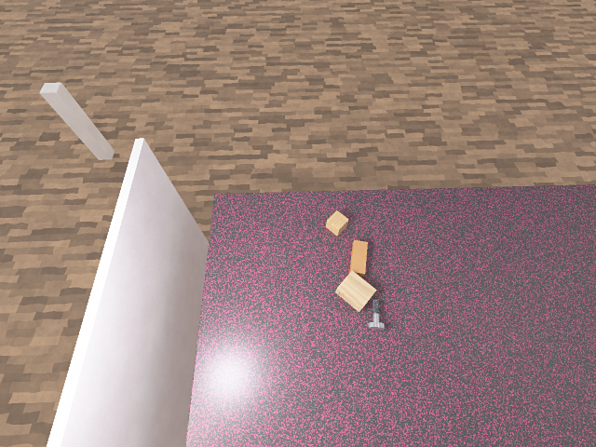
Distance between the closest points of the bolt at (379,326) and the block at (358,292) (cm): 0.9 cm
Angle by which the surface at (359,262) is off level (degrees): 0°
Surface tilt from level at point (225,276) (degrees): 0°
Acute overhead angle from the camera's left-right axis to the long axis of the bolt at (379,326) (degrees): 84°
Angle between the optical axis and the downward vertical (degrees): 28°
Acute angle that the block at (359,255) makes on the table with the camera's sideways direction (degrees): 80°
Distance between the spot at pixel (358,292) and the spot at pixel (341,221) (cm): 20.2 cm
